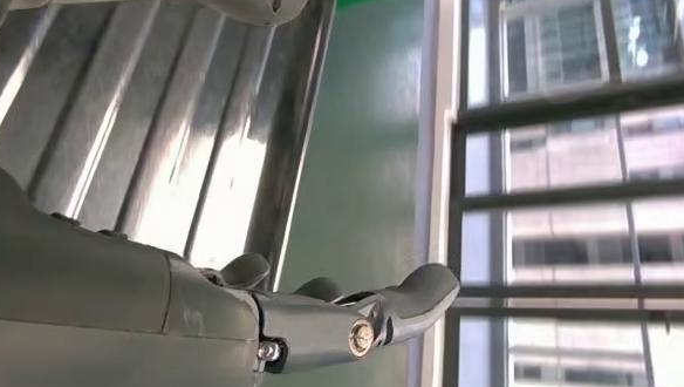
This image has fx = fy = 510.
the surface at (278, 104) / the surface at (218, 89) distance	52 mm
